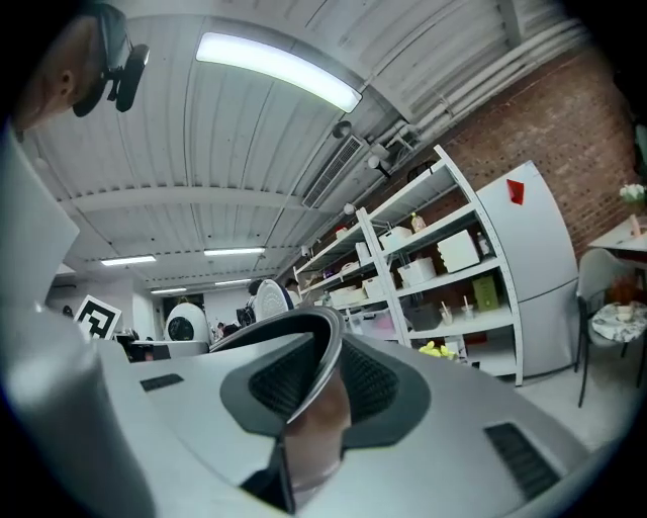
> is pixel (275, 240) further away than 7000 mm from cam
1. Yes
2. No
2
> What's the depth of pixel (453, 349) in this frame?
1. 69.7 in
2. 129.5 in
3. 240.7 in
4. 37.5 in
4
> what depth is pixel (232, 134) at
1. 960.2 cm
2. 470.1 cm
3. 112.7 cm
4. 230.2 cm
3
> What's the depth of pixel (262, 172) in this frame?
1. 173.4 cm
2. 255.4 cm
1
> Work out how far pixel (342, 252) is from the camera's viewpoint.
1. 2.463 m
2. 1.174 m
1
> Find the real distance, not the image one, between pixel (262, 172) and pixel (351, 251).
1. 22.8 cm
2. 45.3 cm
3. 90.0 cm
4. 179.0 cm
4
